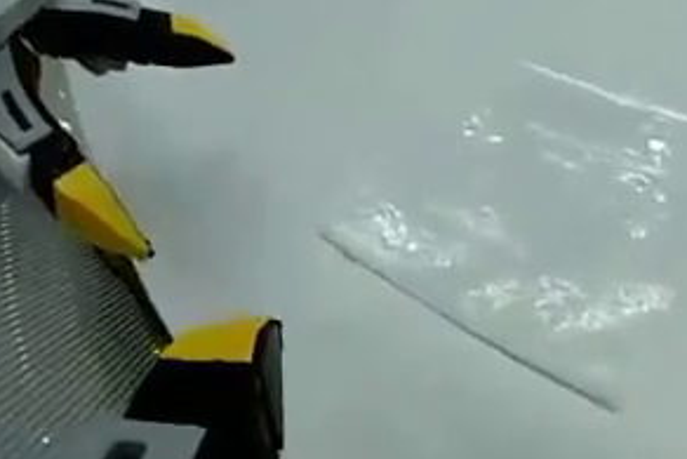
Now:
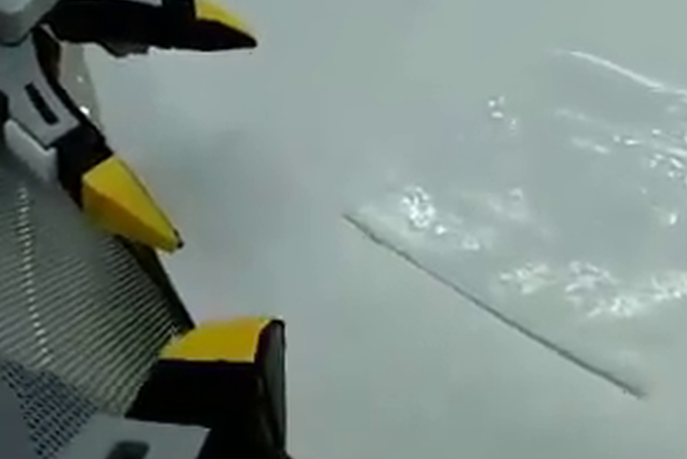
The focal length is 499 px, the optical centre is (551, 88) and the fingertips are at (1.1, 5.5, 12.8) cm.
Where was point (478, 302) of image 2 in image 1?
[449, 318]
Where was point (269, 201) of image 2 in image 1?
[245, 217]
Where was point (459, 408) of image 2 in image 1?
[433, 421]
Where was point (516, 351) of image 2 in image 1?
[488, 366]
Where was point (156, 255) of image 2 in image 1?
[133, 266]
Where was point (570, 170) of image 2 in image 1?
[542, 186]
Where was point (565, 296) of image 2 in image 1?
[535, 311]
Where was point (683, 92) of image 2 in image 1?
[654, 109]
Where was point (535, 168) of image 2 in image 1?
[506, 184]
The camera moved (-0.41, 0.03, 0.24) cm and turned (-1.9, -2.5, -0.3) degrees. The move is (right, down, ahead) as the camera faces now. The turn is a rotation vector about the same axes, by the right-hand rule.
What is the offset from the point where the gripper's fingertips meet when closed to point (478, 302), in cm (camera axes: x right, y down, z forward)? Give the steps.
Same point in image 1: (449, 318)
Lens distortion: too large to triangulate
Estimated depth ≈ 19.6 cm
Right of the camera ≈ -3.1 cm
Down from the camera ≈ 9.1 cm
Offset = (right, down, depth) - fingertips = (-3.1, 9.1, 19.6) - (1.1, 5.5, 12.8) = (-4.2, 3.6, 6.8) cm
Would the fingertips close on that exact spot? no
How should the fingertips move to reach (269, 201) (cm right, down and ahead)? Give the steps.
Same point in image 1: (245, 217)
Lens distortion: too large to triangulate
Estimated depth ≈ 23.8 cm
Right of the camera ≈ -15.5 cm
Down from the camera ≈ 6.2 cm
Offset = (right, down, depth) - fingertips = (-15.5, 6.2, 23.8) - (1.1, 5.5, 12.8) = (-16.6, 0.7, 11.0) cm
Would the fingertips close on that exact spot? no
